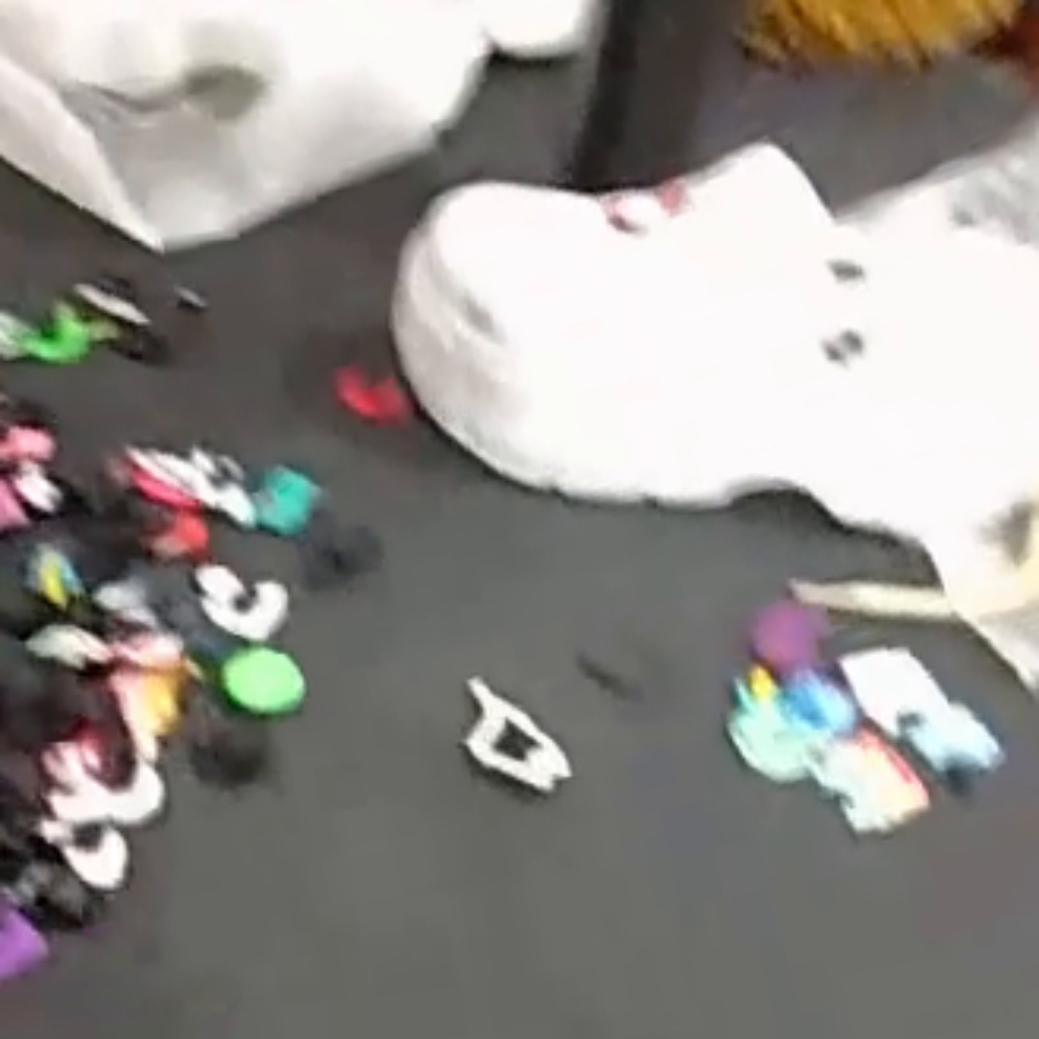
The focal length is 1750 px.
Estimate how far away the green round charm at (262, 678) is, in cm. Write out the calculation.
Endpoints: (218, 683), (305, 683)
Actual size ≈ 2.8 cm
Apparent size = 305 - 218 = 87 px
Depth = focal length × actual size / apparent size = 1750 × 2.8 / 87 = 56.3 cm
